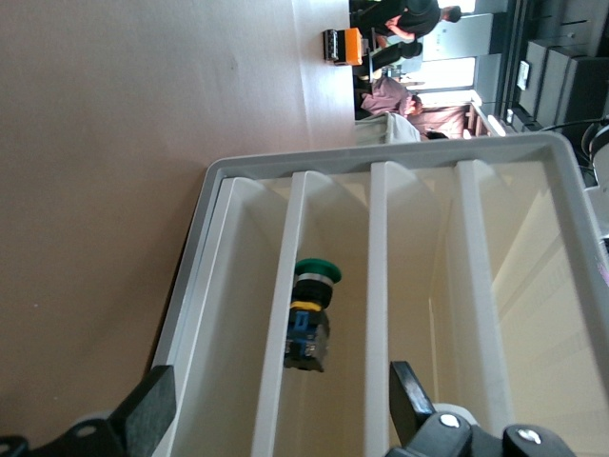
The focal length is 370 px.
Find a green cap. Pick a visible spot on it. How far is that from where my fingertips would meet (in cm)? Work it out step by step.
Where the fingertips would meet: pixel (284, 372), depth ≈ 16.4 cm
Green cap: pixel (307, 266), depth ≈ 28.4 cm
Forward = object depth - fingertip depth = 28.4 - 16.4 = 12.0 cm
Right of the fingertips ≈ 1.1 cm
Down from the fingertips ≈ -3.7 cm
Straight-line distance = sqrt(forward^2 + right^2 + down^2) = sqrt(12.0^2 + 1.1^2 + (-3.7)^2) = 12.6 cm
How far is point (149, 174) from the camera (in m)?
0.255
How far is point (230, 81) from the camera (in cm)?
38.0
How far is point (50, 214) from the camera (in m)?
0.182
